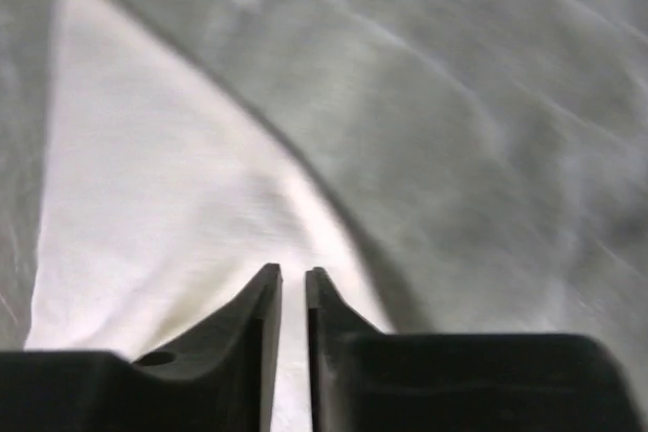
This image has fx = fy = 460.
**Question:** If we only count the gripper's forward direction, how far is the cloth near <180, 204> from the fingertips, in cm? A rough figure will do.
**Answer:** 7 cm

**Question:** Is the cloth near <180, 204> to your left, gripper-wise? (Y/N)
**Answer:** Y

